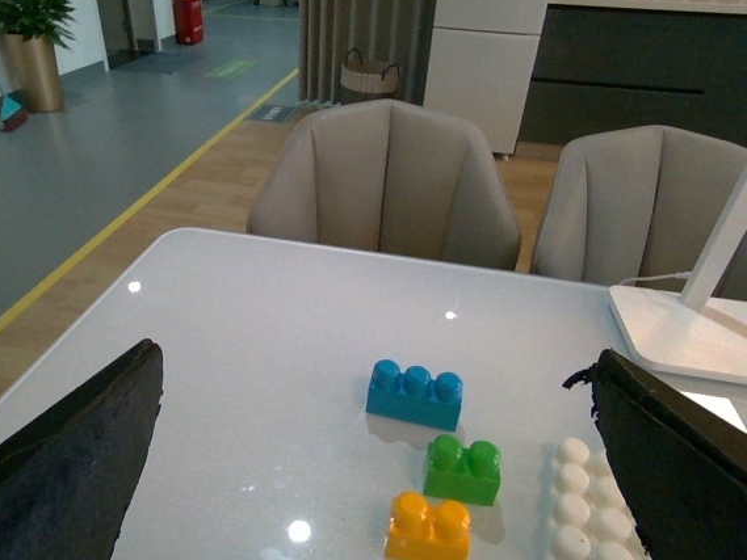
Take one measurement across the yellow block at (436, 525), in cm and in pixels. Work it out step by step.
True span: about 6.1 cm
Endpoints: (389, 525), (470, 525)
Apparent span = 470 - 389 = 81 px
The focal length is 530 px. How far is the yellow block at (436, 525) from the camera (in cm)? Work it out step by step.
Distance = focal length * true span / apparent span = 530 * 6.1 / 81 = 39.9 cm
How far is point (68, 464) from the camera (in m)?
0.070
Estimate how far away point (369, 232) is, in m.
0.931
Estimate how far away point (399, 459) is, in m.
0.505
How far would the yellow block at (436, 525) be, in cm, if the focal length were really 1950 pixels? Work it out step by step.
Distance = focal length * true span / apparent span = 1950 * 6.1 / 81 = 146.9 cm
